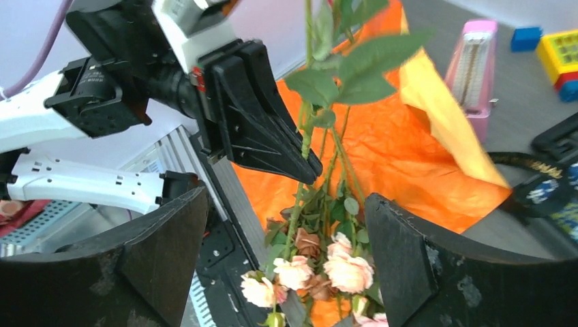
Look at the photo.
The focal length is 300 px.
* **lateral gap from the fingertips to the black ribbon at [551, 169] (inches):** 14.3 right
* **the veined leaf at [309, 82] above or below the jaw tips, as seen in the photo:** above
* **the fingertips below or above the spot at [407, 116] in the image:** below
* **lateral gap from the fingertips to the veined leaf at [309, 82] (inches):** 0.6 right
